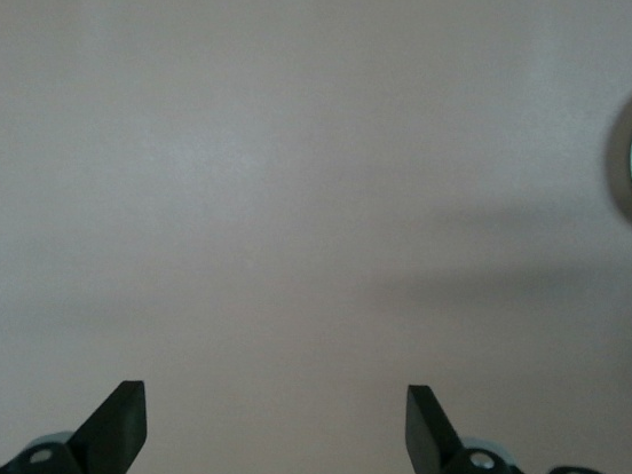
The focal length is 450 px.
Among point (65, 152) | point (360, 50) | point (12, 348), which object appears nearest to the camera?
point (360, 50)

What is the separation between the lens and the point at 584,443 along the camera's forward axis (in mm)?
537

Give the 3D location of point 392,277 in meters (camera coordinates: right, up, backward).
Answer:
(0.091, -0.049, -0.533)

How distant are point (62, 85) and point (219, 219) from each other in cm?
25.6

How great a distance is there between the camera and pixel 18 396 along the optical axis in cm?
59.0

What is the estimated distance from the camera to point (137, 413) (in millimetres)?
142

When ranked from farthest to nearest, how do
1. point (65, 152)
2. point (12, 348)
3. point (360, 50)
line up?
point (12, 348), point (65, 152), point (360, 50)

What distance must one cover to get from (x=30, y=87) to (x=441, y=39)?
1.641ft

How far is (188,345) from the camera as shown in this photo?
56.2 cm

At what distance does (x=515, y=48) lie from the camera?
49.4 centimetres

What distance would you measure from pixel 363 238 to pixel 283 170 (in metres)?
0.125

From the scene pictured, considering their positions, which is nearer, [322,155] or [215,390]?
[322,155]

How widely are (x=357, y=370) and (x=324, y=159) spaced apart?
26.0cm

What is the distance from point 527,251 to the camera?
51.7 cm

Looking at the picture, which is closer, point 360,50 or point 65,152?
point 360,50

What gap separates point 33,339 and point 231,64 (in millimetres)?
443

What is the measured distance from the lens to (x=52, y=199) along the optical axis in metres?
0.555

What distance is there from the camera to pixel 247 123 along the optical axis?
0.525m

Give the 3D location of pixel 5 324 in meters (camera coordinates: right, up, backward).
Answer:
(-0.417, -0.118, -0.579)

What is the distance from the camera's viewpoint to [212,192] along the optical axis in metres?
0.538

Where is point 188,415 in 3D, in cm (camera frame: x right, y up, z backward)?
(-16.7, -23.3, -57.3)

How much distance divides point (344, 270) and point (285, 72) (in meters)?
0.243

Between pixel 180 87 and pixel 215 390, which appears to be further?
pixel 215 390
